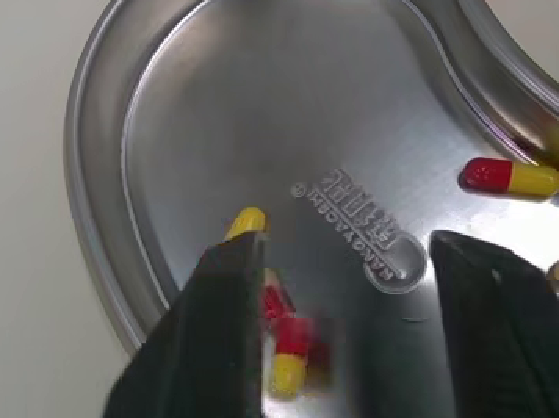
How far into the scene is pixel (450, 218), counting from the camera? Answer in cm. Tell me briefly.

It's 15.1 centimetres away.

What's the range from the camera to pixel (288, 77)? Answer in cm. Tell me briefly.

Around 17.2 centimetres.

What is the distance between pixel (450, 218) and pixel (323, 399), measured point to point? Answer in cm. Tell me briefly.

The distance is about 5.3 centimetres.

depth of pixel (494, 171)
Answer in cm. Tell me briefly.

Looks like 14.6 centimetres.

Judging from the image, how far is pixel (492, 66) from pixel (531, 119)? Answer in cm. Tell me briefly.

Somewhere around 1.6 centimetres.

need distance pixel (288, 77) to pixel (494, 171)
Answer in cm. Tell me briefly.

Around 6.2 centimetres.

What's the camera depth reading for pixel (323, 399)? Answer in cm. Tell me briefly.

Somewhere near 14.4 centimetres.

